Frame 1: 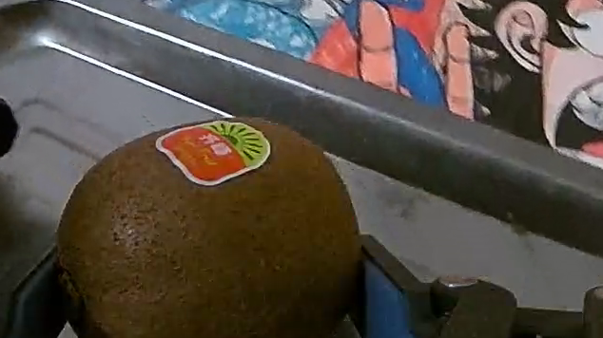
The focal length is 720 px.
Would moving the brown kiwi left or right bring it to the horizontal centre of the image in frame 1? Right
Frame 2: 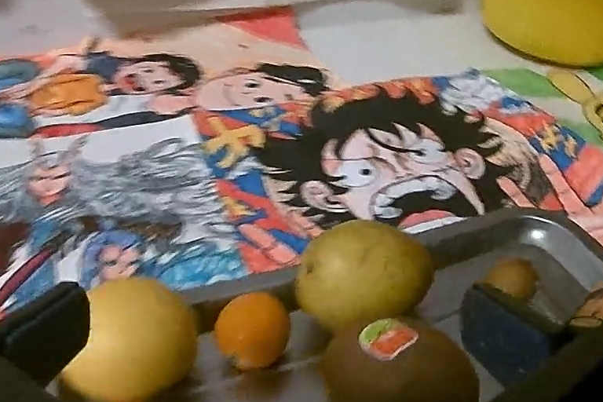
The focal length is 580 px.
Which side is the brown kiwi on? Right
